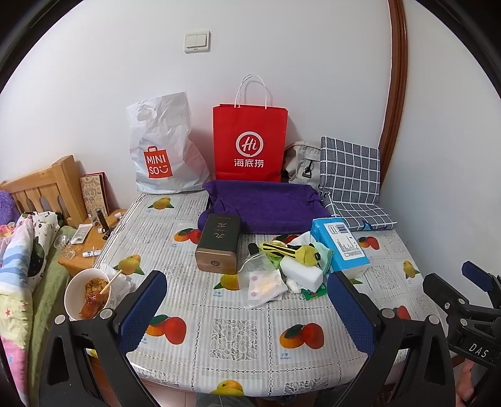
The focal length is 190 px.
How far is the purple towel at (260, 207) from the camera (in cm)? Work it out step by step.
Physical size ~ 33.4 cm
Edge pixels: (212, 205), (326, 210)
Size in pixels = sqrt((326 - 212)**2 + (210 - 205)**2) = 114 px
Depth = focal length * physical size / size in pixels = 190 * 33.4 / 114 = 55.7 cm
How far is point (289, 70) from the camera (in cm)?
52.2
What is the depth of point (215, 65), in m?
0.503
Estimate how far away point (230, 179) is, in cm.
65.5
